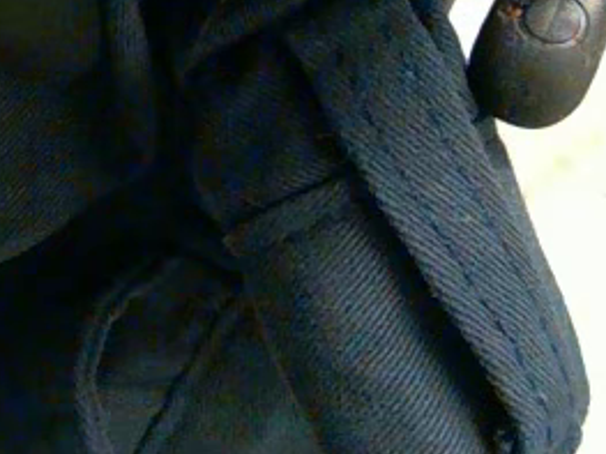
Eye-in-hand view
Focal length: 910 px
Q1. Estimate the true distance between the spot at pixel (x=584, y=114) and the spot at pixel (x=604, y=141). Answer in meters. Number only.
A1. 0.024

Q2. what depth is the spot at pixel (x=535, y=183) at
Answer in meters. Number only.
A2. 0.638

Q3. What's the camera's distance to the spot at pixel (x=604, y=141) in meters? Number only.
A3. 0.628

